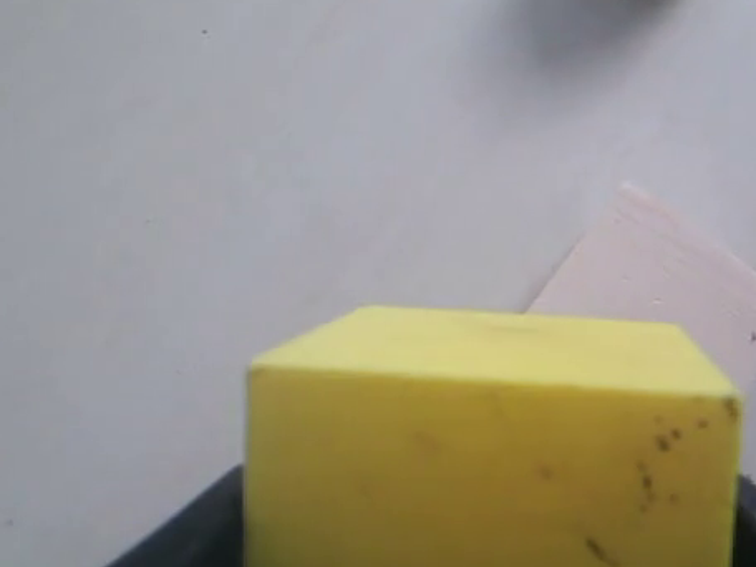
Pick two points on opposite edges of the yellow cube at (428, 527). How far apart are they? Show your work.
Real span ≈ 5.7 cm
Edges: (245, 526), (731, 530)
Span in the image = sqrt((731 - 245)^2 + (530 - 526)^2) = 486 px
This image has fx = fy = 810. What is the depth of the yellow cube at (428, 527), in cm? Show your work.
Distance from the camera = focal length * real span / span in the image = 810 * 5.7 / 486 = 9.5 cm
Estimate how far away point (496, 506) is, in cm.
9.4
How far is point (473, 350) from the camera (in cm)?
11.2
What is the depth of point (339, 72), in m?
0.378
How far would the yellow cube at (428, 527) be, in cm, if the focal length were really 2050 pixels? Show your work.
Distance from the camera = focal length * real span / span in the image = 2050 * 5.7 / 486 = 24.0 cm
